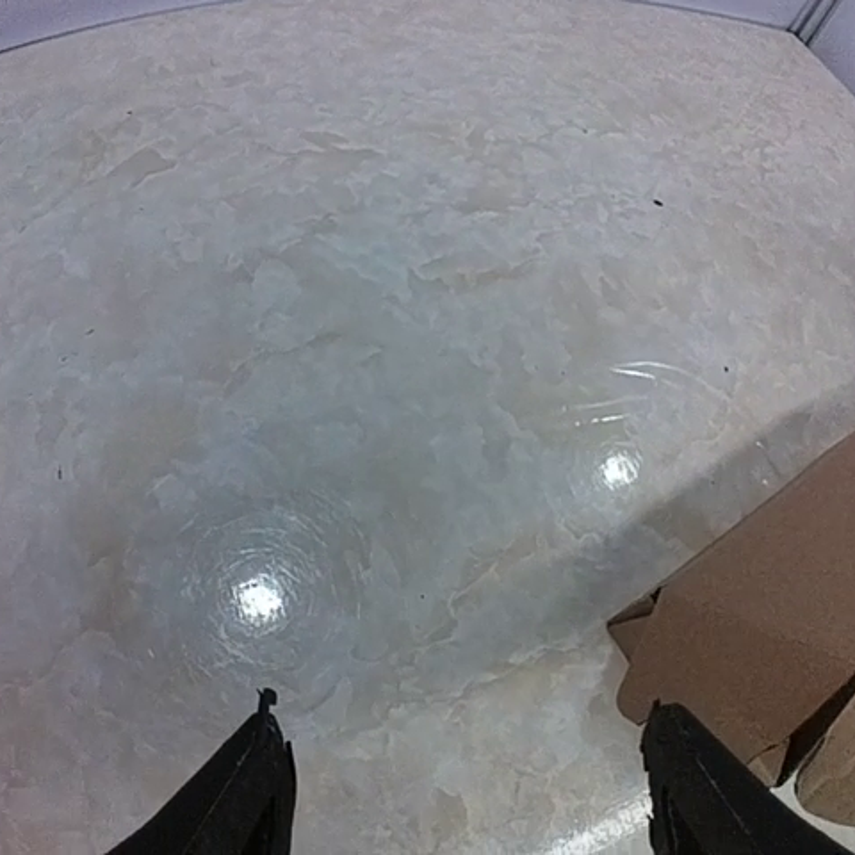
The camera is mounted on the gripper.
Query: Give me the side offset to the cardboard near (843, 636), measured from the fingertips.
A) right by 4.4 inches B) left by 4.4 inches
Result: A)
Query: find the forward offset of the cardboard near (843, 636) from the fingertips along the tool axis
A) 3.0 inches B) 1.9 inches C) 1.2 inches D) 0.8 inches
Result: B)
